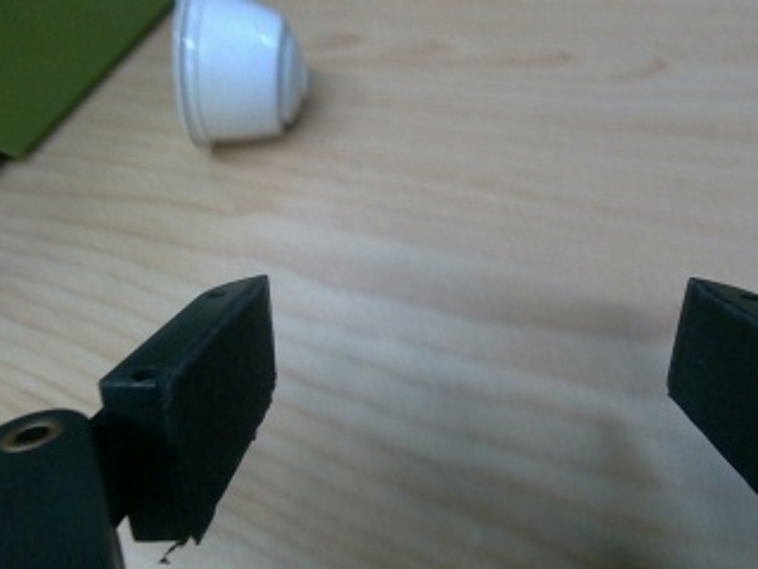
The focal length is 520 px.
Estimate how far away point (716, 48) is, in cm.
18.0
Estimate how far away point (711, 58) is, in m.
0.178
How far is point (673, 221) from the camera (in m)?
0.144
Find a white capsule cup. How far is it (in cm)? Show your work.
Pixel: (242, 77)
Edges: (176, 72), (306, 72)
Apparent size = 306 − 176 = 130 px
True size ≈ 4.1 cm
Distance = focal length × true size ÷ apparent size = 520 × 4.1 ÷ 130 = 16.4 cm
